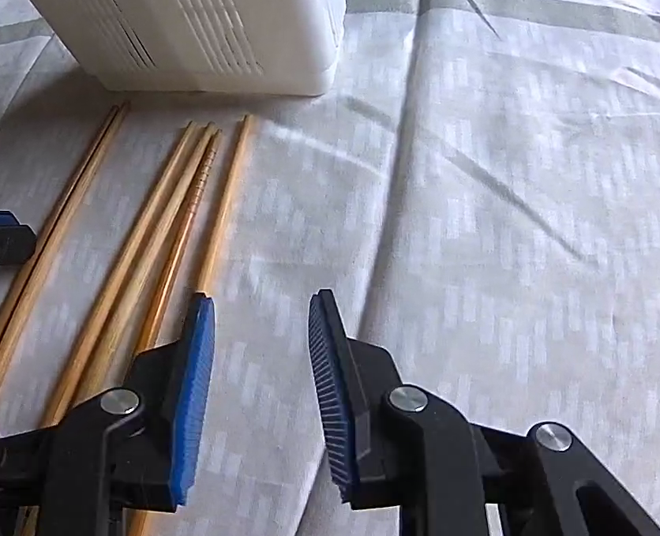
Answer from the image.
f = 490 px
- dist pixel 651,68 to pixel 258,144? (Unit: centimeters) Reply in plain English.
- Pixel 258,144 lies at a distance from pixel 651,68 of about 20.6 cm.
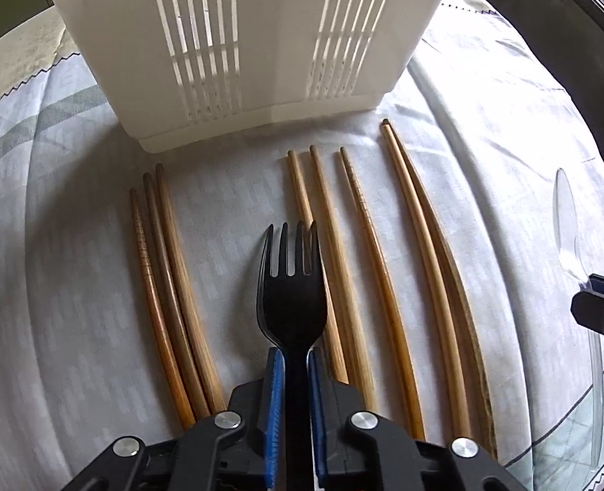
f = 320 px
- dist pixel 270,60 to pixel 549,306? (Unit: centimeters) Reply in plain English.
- Pixel 549,306 lies at a distance from pixel 270,60 of about 19.5 cm.
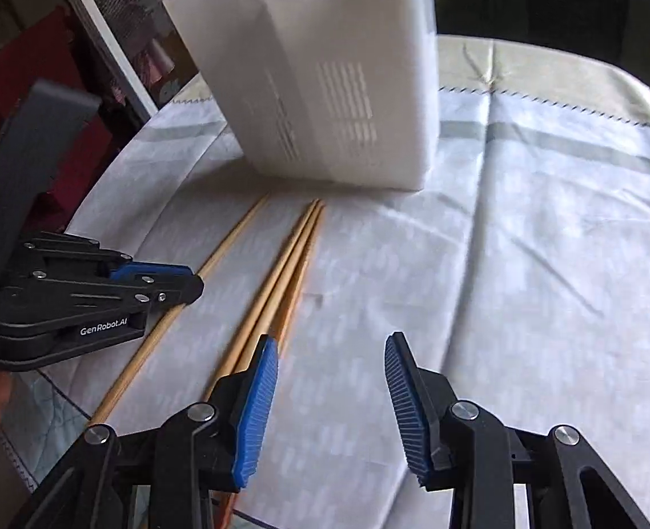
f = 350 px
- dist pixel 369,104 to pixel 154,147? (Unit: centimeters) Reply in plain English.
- Pixel 154,147 lies at a distance from pixel 369,104 of about 28.6 cm.
